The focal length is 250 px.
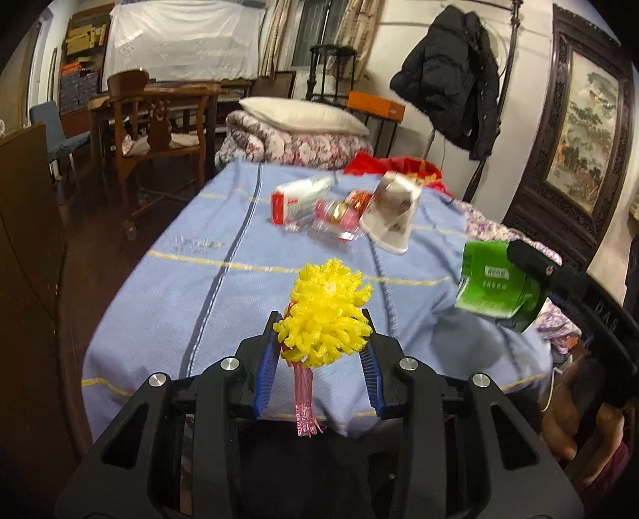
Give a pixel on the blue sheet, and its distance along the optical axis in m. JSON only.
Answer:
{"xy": [179, 288], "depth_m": 0.198}

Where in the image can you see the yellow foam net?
(325, 311)

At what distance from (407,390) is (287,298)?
6.35 inches

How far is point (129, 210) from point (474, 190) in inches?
71.46

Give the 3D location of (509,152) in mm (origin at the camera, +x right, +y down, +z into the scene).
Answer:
(1142, -623, 1068)

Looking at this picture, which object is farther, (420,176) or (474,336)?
(420,176)

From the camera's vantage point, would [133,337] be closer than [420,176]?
Yes

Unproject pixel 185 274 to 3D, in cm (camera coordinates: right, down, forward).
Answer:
(-13.1, 1.8, 21.4)

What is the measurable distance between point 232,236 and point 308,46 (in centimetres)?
276.6

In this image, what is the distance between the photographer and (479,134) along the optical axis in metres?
0.834

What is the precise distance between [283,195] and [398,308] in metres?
0.186

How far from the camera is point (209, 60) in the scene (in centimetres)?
200.2

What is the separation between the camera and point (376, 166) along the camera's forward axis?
110.7 centimetres

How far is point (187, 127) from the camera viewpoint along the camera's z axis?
190.4 centimetres

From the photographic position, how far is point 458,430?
0.180ft

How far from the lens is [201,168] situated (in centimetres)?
100.3

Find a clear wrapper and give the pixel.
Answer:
(339,218)

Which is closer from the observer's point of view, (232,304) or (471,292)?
(471,292)

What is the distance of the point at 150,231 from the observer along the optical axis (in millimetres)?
1018

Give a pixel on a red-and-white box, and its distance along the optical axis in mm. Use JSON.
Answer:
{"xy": [297, 198], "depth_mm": 312}

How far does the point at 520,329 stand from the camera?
131 mm

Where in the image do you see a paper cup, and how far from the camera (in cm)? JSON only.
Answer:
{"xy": [391, 214], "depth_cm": 30.2}
